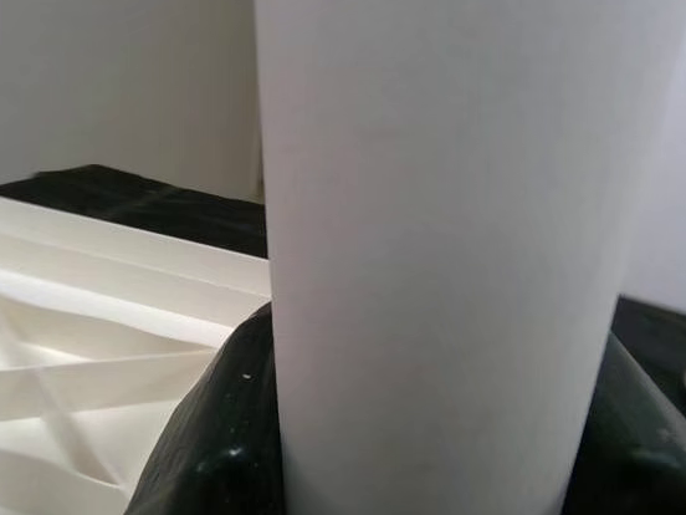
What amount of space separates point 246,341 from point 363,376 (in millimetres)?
22

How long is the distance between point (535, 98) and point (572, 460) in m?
0.041

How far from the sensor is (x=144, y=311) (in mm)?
350

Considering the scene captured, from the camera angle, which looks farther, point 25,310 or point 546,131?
point 25,310

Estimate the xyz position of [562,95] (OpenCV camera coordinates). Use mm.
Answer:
(22, -16, 49)

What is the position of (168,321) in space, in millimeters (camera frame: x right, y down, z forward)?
(-118, 43, 346)

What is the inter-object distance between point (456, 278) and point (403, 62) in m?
0.023

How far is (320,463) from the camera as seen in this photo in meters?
0.057

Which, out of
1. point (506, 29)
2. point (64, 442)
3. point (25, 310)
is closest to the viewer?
point (506, 29)

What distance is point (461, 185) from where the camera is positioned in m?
0.051

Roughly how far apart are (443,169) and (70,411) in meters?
0.267

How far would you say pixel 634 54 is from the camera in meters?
0.048

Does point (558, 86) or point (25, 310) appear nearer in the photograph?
point (558, 86)

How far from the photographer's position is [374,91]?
50 mm

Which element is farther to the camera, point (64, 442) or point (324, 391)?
point (64, 442)

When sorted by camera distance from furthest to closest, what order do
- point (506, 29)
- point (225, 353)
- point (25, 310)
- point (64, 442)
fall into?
point (25, 310) > point (64, 442) > point (225, 353) > point (506, 29)

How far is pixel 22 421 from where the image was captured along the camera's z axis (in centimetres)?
24.5

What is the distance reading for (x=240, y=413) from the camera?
0.193 feet

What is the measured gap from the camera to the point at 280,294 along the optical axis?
0.189ft

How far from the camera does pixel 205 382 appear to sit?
0.212 ft

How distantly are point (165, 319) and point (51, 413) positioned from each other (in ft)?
0.341

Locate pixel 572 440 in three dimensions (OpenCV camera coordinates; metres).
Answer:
(0.026, 0.021, 0.057)
